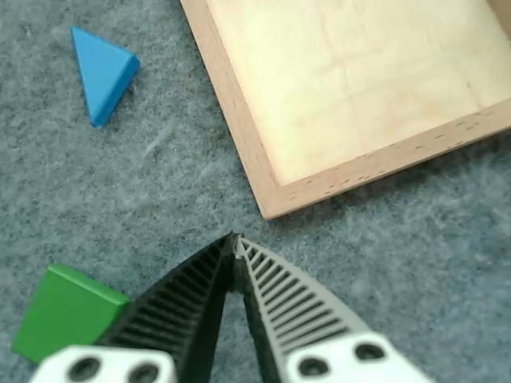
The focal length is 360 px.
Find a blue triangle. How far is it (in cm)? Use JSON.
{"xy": [102, 72], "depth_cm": 15.0}
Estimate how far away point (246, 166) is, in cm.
13.6
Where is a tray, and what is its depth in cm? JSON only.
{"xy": [240, 136], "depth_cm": 14.1}
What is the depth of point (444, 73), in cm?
13.5
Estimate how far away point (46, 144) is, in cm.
15.8
